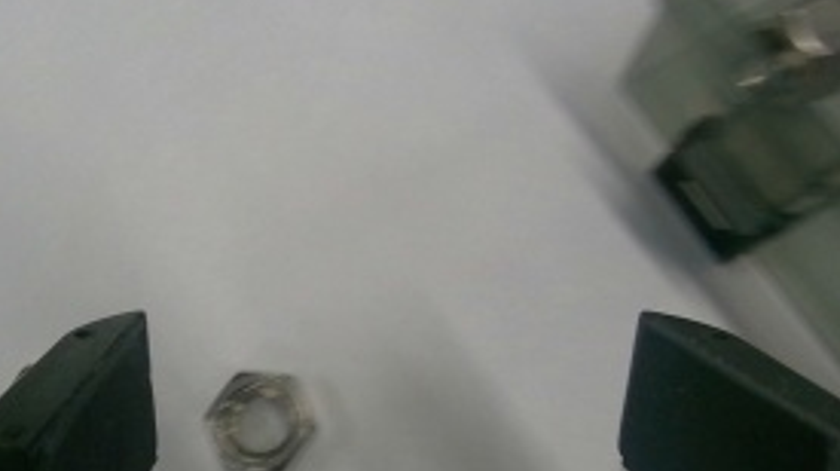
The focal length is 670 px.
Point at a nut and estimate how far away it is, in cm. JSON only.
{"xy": [261, 420], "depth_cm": 14.9}
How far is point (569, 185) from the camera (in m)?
0.155
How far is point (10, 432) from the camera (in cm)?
6.9
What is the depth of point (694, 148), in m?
0.130
